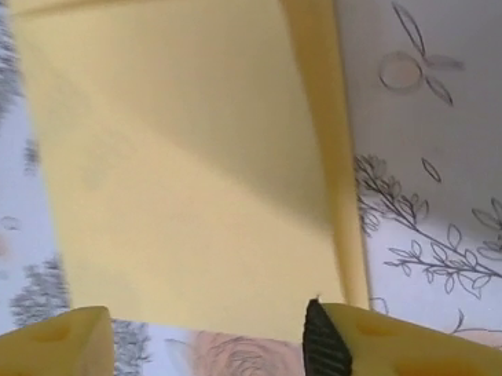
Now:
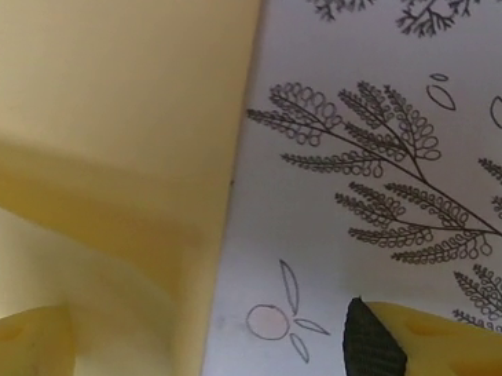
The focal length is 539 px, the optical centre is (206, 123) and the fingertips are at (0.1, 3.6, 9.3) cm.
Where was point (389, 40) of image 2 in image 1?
out of view
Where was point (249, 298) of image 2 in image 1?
[375, 50]
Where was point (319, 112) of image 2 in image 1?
out of view
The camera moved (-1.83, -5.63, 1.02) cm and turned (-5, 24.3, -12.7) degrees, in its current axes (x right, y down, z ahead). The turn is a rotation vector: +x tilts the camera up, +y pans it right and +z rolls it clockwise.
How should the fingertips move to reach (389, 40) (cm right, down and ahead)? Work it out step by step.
In image 1: out of view, so can't triangulate
Estimated depth ≈ 9.1 cm
Right of the camera = (x - centre x) * depth / focal length = (389 - 206) * 9.1 / 539 = 3.1 cm
Down from the camera = (y - centre y) * depth / focal length = (40 - 123) * 9.1 / 539 = -1.4 cm
From the fingertips = (right, down, depth) - fingertips = (3.1, -1.4, 9.1) - (0.1, 3.6, 9.3) = (3.0, -5.0, -0.2) cm
Between the fingers? no
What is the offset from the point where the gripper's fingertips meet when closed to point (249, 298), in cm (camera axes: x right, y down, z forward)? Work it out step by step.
In image 1: (375, 50)
Lens distortion: small
With the camera's turn undone = (375, 50) rotated by (5, -24.3, 12.7) degrees = (160, 18)
Disparity in y = 18 - 298 = -280 px
Pixels from centre = 18 - 123 = -105 px
Depth = (focal length * move down - pixels from centre * move ahead) / disparity = (539 * (-5.63) - (-105) * 1.02) / (-280) = (-3034.57 - (-107.1)) / (-280) = -2927.47 / (-280) = 10.5 cm
Right of the camera = (x - centre x) * depth / focal length = (249 - 206) * 10.5 / 539 = 0.8 cm
Down from the camera = (y - centre y) * depth / focal length = (298 - 123) * 10.5 / 539 = 3.4 cm
From the fingertips = (right, down, depth) - fingertips = (0.8, 3.4, 10.5) - (0.1, 3.6, 9.3) = (0.7, -0.2, 1.2) cm
Between the fingers? maybe
